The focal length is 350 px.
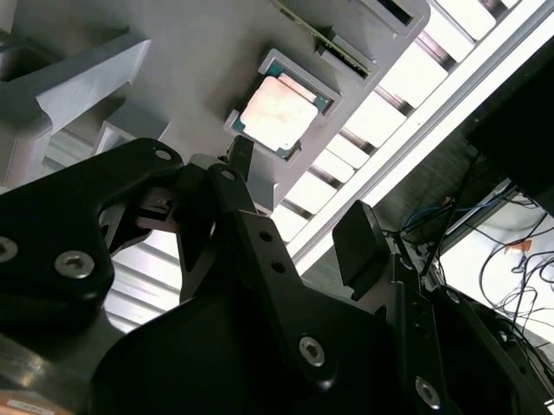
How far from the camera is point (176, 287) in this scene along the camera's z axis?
1.192ft

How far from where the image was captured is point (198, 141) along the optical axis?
0.856 feet

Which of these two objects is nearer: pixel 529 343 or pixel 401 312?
pixel 401 312

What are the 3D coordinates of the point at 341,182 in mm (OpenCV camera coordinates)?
(56, -20, 292)

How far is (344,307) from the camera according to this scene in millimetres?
87

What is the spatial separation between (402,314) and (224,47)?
0.657 feet

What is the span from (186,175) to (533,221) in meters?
1.433

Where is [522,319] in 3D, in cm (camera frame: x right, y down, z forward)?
(110.6, 51.0, 152.1)

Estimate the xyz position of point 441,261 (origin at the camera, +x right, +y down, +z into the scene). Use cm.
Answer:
(63.8, 21.4, 131.0)

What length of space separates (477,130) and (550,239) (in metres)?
0.511

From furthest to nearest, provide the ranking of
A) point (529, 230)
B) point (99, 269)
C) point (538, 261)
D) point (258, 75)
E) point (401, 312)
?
point (538, 261)
point (529, 230)
point (258, 75)
point (401, 312)
point (99, 269)

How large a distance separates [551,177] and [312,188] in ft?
2.760

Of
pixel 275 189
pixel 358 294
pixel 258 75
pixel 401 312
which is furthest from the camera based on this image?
pixel 275 189

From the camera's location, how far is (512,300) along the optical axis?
4.744ft

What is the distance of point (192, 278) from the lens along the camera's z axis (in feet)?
0.334

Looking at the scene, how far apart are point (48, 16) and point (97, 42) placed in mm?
31

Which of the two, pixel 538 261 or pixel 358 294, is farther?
pixel 538 261

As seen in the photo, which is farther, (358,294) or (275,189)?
(275,189)

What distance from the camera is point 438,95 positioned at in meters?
0.248

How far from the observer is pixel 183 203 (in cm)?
10.6

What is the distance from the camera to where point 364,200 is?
299mm

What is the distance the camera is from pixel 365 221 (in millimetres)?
139

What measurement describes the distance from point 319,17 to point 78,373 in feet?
0.728
